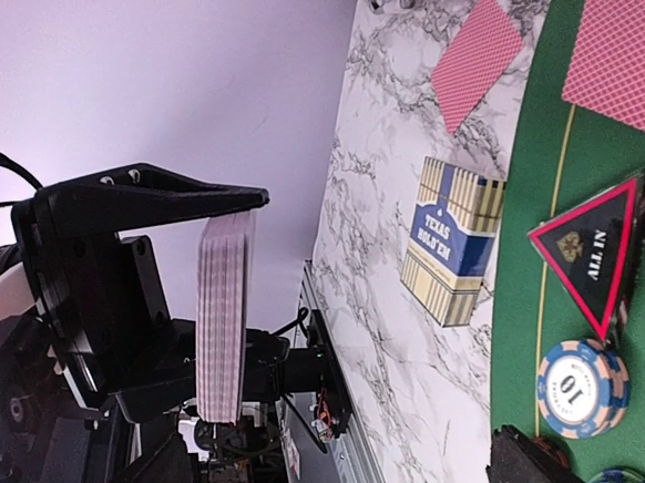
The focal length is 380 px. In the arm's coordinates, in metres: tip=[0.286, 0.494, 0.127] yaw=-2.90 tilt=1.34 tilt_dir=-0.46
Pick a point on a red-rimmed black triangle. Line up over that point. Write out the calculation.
Red-rimmed black triangle: pixel (589, 243)
Spot straight below the gripper: (577, 410)
Error right in the picture ≈ 0.012 m
Error up in the picture ≈ 0.064 m
Picture right, in the arm's axes = (cos(yaw), sin(yaw)) = (cos(-2.90), sin(-2.90)) = (-0.971, -0.239)
Picture up, in the arm's axes = (-sin(yaw), cos(yaw)) = (0.239, -0.971)
Move = error right * picture right + error up * picture up = 0.012 * (-0.971, -0.239) + 0.064 * (0.239, -0.971) = (0.004, -0.065) m
Goal = tip + move = (0.286, 0.494) + (0.004, -0.065) = (0.290, 0.429) m
Length of the move = sqrt(0.004^2 + (-0.065)^2) = 0.065 m
Already lined up (within 0.02 m)? 0.065 >= 0.02, so no
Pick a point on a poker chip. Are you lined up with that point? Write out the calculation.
Poker chip: pixel (574, 379)
Spot straight below the gripper: (577, 410)
Error right in the picture ≈ -0.001 m
Error up in the picture ≈ 0.013 m
Picture right, in the arm's axes = (cos(yaw), sin(yaw)) = (cos(-2.90), sin(-2.90)) = (-0.971, -0.239)
Picture up, in the arm's axes = (-sin(yaw), cos(yaw)) = (0.239, -0.971)
Move = error right * picture right + error up * picture up = -0.001 * (-0.971, -0.239) + 0.013 * (0.239, -0.971) = (0.004, -0.012) m
Goal = tip + move = (0.286, 0.494) + (0.004, -0.012) = (0.290, 0.482) m
Length of the move = sqrt(0.004^2 + (-0.012)^2) = 0.013 m
Lined up (within 0.02 m)? 0.013 < 0.02, so yes
